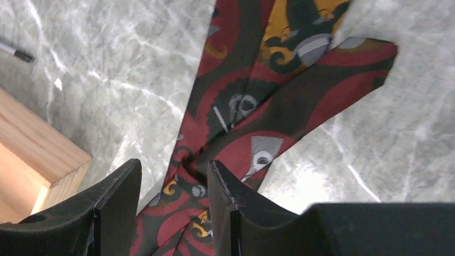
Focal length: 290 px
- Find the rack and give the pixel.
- I'd need a view that shows the rack, and this one doesn't.
